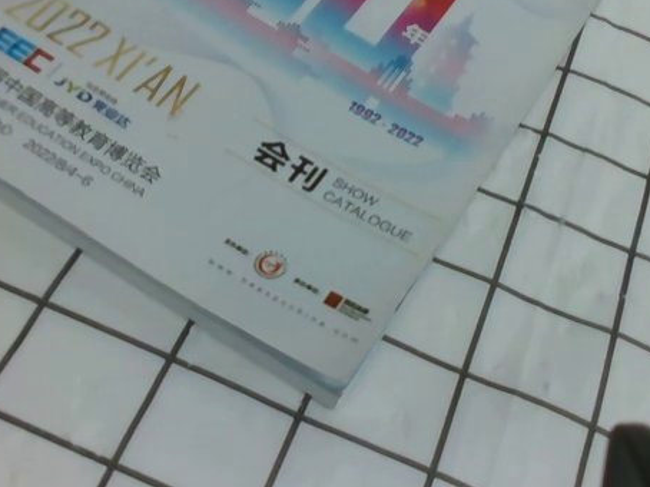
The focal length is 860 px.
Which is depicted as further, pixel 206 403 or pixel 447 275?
pixel 447 275

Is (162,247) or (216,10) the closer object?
(162,247)

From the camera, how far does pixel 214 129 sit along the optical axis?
0.331 metres

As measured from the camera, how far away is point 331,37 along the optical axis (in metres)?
0.365

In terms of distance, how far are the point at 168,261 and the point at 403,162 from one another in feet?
0.332

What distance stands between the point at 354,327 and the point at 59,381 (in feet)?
0.325

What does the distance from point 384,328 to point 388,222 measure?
4.6cm

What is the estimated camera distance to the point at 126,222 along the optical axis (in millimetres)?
304

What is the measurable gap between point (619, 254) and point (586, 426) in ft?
0.253

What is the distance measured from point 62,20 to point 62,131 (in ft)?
0.178

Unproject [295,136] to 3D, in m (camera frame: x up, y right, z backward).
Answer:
(0.042, -0.011, -0.336)

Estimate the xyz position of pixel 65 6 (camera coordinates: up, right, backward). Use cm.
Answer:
(9.5, -10.4, -34.9)

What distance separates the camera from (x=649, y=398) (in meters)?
0.316

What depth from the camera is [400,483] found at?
0.285m

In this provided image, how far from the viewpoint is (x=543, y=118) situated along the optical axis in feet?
1.232

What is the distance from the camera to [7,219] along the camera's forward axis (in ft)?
1.010

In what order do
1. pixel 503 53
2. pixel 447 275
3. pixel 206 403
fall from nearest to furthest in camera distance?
1. pixel 206 403
2. pixel 447 275
3. pixel 503 53

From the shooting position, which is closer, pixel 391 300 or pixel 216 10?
pixel 391 300

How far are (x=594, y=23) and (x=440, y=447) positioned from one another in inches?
8.95

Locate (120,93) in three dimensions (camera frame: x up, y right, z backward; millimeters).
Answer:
(58, -78, -332)

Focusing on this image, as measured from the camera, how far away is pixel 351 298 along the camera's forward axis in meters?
0.299

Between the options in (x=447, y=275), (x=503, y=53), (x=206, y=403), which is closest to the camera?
(x=206, y=403)

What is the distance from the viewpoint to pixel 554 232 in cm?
34.7
